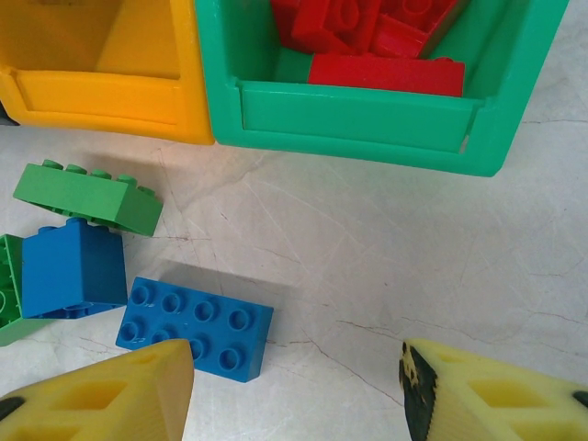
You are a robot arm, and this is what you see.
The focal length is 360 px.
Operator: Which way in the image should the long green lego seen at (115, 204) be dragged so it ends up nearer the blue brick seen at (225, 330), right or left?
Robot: Right.
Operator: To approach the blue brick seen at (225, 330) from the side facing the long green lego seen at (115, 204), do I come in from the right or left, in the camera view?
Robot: Left.
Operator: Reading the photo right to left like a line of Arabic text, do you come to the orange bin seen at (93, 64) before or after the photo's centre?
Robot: After.
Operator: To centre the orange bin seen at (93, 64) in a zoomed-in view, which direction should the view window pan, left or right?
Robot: Left.
